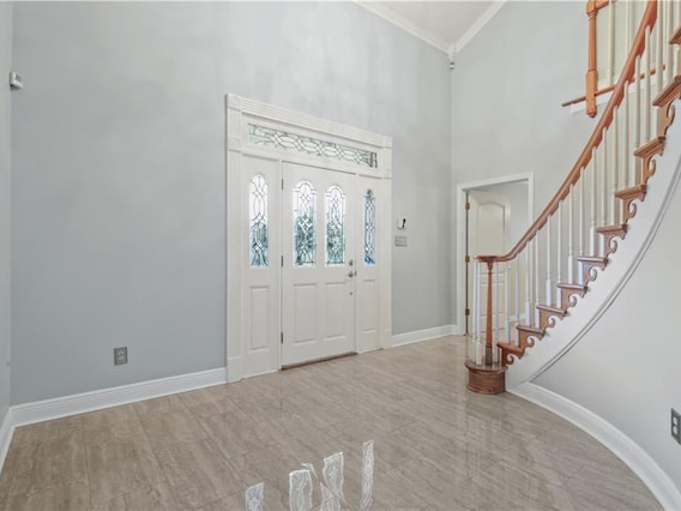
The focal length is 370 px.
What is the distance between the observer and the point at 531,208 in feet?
14.3

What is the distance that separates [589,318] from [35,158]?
3.84 m

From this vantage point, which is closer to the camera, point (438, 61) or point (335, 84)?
point (335, 84)

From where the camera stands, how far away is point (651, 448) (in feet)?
6.04

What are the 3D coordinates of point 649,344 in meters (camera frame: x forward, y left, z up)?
(1.91, -1.61, -0.46)

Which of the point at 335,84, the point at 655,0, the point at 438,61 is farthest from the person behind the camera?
the point at 438,61

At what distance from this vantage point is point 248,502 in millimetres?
1680

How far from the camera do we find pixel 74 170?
8.93ft

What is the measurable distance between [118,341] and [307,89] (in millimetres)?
2898

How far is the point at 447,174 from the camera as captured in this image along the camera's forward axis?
523 centimetres

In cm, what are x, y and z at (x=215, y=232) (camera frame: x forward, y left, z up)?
(329, 110, 21)

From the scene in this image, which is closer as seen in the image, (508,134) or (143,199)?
(143,199)

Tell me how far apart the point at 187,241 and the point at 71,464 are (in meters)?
1.68

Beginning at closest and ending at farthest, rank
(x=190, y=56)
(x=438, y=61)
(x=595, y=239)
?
(x=595, y=239) → (x=190, y=56) → (x=438, y=61)

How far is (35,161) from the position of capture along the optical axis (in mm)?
2592

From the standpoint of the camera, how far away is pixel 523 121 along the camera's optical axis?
4.47 metres

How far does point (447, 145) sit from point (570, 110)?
1.56m

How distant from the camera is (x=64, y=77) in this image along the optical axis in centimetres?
268

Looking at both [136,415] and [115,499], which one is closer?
[115,499]

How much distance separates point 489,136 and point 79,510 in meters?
5.16

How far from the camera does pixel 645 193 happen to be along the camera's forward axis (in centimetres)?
191

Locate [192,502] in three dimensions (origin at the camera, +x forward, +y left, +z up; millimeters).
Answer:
(1766, 694, -1158)

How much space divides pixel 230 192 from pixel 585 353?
3.00 m
